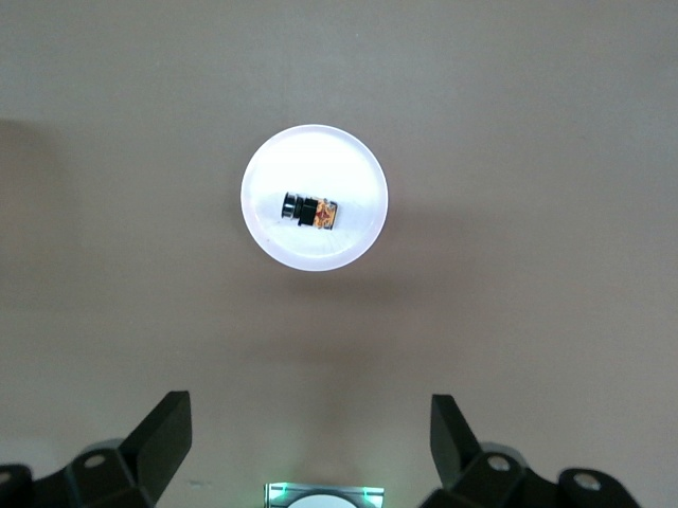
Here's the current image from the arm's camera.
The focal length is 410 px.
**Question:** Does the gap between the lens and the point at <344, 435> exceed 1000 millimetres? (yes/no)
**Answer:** no

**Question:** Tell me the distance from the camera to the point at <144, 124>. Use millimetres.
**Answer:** roughly 512 millimetres

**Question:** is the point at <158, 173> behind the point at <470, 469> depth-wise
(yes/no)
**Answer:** yes

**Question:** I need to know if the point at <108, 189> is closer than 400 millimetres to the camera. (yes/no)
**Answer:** no

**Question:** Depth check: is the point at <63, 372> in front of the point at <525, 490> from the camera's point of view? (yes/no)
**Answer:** no

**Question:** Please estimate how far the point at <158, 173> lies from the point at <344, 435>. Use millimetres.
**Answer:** roughly 469 millimetres

